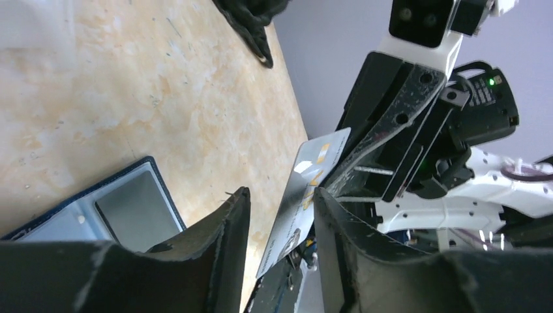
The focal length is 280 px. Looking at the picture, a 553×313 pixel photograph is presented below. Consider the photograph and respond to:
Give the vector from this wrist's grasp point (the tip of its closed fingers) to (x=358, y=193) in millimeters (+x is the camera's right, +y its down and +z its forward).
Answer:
(55, 8, 53)

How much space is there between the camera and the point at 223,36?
41.3 centimetres

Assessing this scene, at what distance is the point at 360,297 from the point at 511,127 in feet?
0.88

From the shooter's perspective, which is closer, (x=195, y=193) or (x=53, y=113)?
(x=53, y=113)

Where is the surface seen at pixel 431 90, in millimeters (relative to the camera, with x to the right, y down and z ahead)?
(100, -44, 186)

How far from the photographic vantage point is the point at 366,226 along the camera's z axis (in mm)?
94

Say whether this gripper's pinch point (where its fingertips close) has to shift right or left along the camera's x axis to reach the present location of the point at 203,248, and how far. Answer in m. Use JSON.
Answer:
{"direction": "left", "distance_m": 0.020}

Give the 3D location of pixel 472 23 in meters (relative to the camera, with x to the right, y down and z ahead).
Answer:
(0.129, -0.089, 0.187)

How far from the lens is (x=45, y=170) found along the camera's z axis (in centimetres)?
17.5

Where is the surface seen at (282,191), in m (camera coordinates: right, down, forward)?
(0.001, 0.064, 0.521)

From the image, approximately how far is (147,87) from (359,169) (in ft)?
0.68

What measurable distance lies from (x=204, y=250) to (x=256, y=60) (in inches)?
19.11

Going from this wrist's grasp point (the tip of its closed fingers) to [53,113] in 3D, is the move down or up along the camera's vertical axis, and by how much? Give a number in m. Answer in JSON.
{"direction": "up", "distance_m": 0.048}

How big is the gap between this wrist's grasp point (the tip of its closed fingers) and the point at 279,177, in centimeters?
37.4

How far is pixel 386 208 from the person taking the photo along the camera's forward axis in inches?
18.78

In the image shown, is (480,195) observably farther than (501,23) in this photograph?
No

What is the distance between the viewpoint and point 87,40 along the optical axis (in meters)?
0.21

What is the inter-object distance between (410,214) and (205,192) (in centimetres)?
34.1

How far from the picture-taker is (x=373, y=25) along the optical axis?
0.65 m

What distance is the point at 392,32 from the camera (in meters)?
0.22

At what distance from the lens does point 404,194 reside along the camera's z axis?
48.0 centimetres

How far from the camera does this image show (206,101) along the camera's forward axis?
1.142ft

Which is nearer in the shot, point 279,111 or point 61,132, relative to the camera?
point 61,132

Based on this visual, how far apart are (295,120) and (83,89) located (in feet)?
1.62

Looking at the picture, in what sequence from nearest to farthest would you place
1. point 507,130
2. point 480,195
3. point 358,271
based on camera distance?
point 358,271 → point 507,130 → point 480,195

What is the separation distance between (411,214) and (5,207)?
489 millimetres

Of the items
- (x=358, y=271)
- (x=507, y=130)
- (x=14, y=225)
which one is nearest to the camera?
(x=358, y=271)
